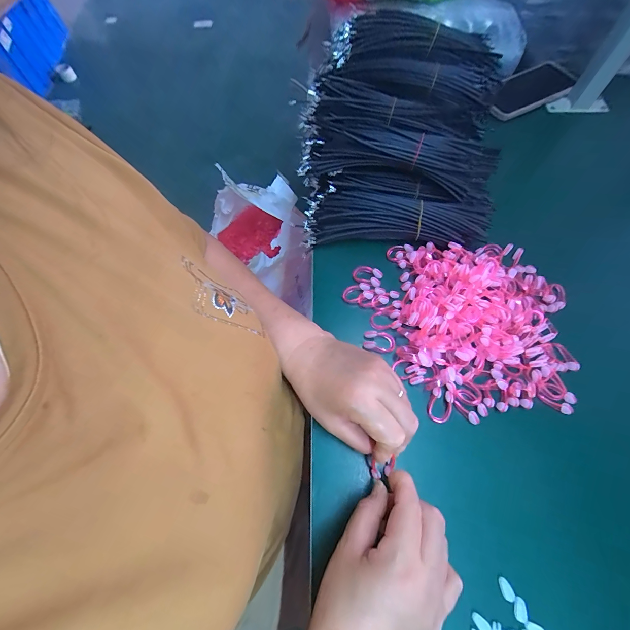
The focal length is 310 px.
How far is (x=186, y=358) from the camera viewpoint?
8.02 inches

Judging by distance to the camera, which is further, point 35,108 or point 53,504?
point 35,108

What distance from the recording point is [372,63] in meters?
0.399

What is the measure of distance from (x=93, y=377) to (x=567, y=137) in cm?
87.1

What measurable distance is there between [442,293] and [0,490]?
0.369 meters

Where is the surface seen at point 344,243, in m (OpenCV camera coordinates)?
(0.040, -0.098, 0.422)

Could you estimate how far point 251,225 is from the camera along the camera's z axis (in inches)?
39.87

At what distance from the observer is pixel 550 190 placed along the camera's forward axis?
74.3 cm

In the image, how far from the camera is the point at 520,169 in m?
0.719

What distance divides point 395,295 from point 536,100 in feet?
1.576

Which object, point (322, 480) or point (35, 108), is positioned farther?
point (322, 480)

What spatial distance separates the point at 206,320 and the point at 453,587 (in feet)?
0.919

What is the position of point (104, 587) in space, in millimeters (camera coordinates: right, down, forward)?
(-88, 114, 129)

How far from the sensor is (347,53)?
0.405 metres

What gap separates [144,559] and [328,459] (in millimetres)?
194

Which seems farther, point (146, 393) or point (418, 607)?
point (418, 607)

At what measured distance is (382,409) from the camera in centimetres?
25.5

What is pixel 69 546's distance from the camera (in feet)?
0.402

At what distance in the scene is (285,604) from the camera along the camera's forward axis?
0.460 metres

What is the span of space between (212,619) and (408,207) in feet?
1.338

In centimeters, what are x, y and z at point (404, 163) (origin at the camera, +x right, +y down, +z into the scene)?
(11.1, -18.9, 38.7)

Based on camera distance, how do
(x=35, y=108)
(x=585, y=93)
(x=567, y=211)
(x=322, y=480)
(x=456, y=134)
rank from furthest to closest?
(x=567, y=211) → (x=585, y=93) → (x=456, y=134) → (x=322, y=480) → (x=35, y=108)

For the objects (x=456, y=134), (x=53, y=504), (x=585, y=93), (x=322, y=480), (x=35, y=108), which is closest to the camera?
(x=53, y=504)
